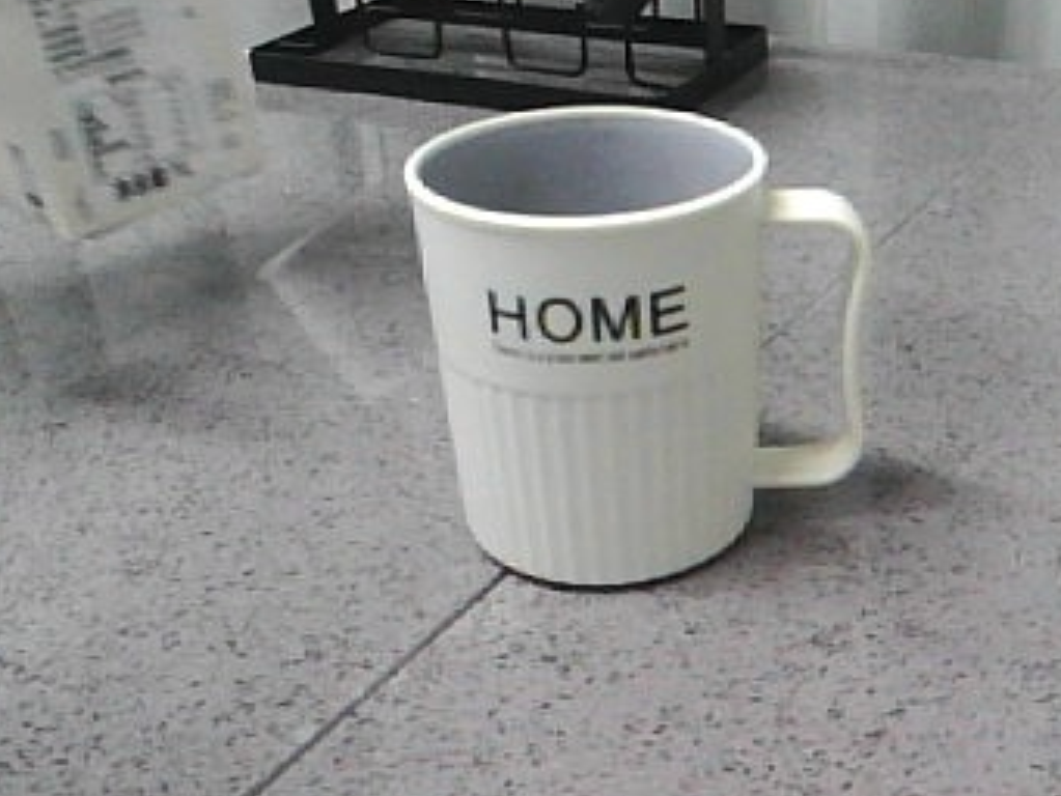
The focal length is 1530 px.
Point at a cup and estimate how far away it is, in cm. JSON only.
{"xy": [605, 349], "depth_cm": 33.9}
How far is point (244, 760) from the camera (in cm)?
32.7
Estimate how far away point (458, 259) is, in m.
0.336
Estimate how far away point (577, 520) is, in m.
0.365
